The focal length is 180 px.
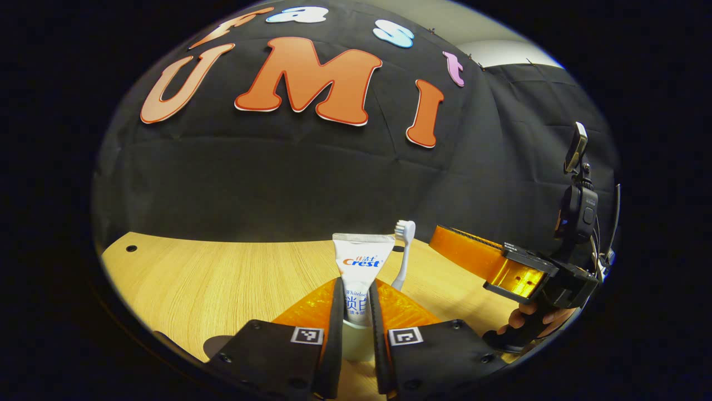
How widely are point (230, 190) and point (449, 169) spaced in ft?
2.830

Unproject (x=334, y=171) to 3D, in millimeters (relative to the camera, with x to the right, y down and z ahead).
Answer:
(-64, -108, 514)

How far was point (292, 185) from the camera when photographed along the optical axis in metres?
0.475

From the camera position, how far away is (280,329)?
0.059 metres

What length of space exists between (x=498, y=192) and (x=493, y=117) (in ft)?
1.542

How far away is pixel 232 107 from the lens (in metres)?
0.317

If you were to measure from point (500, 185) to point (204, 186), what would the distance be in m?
1.196

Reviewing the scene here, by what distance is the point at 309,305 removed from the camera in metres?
0.095

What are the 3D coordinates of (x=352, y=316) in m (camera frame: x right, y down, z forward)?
(-0.002, 0.089, 0.101)

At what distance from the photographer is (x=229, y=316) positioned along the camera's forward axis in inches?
7.30

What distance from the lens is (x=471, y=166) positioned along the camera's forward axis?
0.794m

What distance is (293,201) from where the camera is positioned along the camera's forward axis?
0.491m

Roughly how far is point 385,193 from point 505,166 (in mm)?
675

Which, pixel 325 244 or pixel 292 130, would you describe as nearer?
pixel 292 130

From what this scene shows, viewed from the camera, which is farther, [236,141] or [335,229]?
[335,229]

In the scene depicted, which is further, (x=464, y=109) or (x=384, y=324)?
(x=464, y=109)

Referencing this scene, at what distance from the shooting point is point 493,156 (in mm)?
690

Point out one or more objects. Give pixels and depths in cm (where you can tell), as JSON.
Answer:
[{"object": "cup", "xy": [356, 342]}, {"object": "toothbrush", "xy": [409, 233]}, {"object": "toothpaste", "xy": [361, 267], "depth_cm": 13.5}]
